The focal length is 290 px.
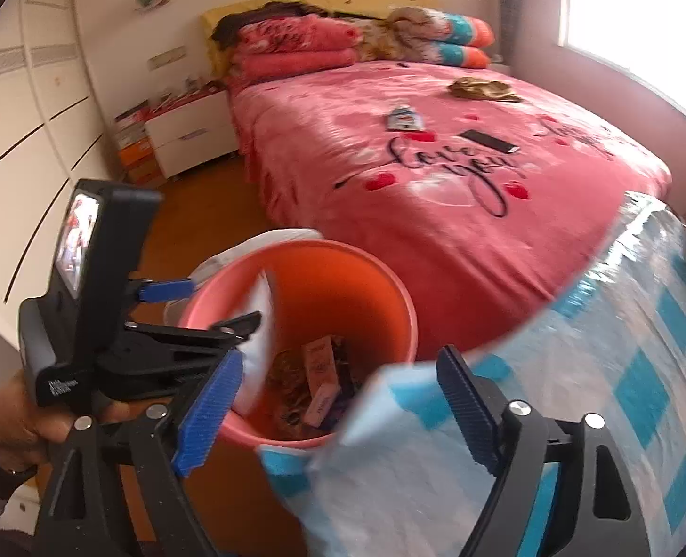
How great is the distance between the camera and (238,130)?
4.160ft

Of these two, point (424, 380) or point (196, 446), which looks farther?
point (424, 380)

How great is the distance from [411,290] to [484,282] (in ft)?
0.294

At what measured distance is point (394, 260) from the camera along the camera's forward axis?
36.7 centimetres

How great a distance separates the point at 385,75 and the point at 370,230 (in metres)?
1.112

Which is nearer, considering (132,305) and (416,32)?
(132,305)

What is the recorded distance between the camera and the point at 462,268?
0.988ft

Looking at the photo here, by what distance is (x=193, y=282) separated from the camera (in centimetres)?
24.4

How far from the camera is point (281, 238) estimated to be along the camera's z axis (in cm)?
38.2

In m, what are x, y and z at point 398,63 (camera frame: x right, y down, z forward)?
(0.321, -1.246, 1.323)

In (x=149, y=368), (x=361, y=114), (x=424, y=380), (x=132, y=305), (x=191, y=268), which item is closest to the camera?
(x=149, y=368)

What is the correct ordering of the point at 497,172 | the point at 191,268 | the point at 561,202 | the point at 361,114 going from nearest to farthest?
the point at 561,202
the point at 497,172
the point at 361,114
the point at 191,268

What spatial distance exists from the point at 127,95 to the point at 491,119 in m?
2.054

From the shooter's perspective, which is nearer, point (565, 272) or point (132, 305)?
point (132, 305)

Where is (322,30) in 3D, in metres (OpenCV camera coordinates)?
(-0.106, -1.272, 1.081)

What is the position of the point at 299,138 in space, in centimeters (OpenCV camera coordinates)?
(-10.5, -33.9, 63.9)

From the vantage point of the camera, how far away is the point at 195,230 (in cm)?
118.5

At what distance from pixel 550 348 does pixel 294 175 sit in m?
0.599

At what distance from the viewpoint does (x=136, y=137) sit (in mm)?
1232

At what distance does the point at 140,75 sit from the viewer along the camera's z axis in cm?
116.3

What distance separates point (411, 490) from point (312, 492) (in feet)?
0.138

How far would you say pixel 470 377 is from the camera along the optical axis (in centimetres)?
8.9

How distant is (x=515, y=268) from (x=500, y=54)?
3070 mm
